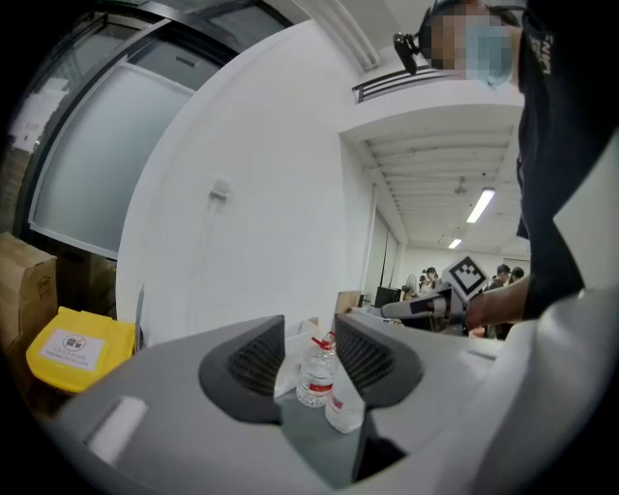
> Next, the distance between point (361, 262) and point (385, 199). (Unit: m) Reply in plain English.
The 3D distance between point (361, 262) and point (385, 199) comes to 1.54m.
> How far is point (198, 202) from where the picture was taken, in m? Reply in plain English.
Point (198, 202) is at a depth of 0.55m.
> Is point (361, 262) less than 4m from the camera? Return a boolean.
True
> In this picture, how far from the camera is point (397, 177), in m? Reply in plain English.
Point (397, 177) is at a depth of 2.12m.
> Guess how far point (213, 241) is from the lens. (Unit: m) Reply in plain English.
The distance between the lens and point (213, 241) is 0.63m.
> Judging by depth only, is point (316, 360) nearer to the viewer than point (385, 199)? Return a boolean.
True
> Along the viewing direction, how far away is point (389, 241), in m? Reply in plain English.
The depth of point (389, 241) is 3.94m.
